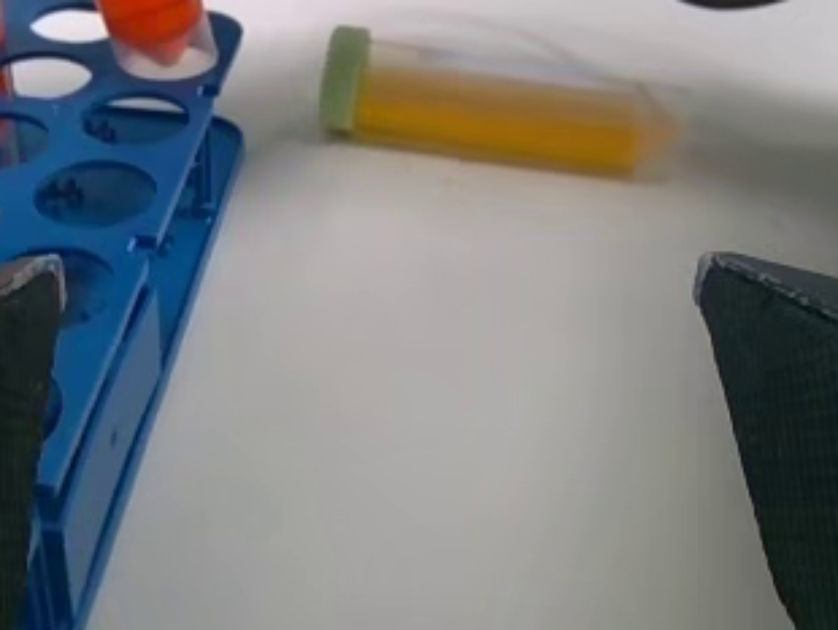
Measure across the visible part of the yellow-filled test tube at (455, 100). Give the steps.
Physical span: about 12.1 cm
Endpoints: (322, 78), (671, 138)
Span in pixels = sqrt((671 - 322)^2 + (138 - 78)^2) = 354 px
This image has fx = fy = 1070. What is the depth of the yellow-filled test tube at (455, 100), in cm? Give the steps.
Distance from the camera = focal length * physical span / span in pixels = 1070 * 12.1 / 354 = 36.6 cm
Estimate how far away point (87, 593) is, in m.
0.209
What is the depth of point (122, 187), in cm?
25.9
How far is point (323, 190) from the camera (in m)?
0.333
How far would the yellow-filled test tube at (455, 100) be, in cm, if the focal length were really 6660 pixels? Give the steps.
Distance from the camera = focal length * physical span / span in pixels = 6660 * 12.1 / 354 = 227.6 cm
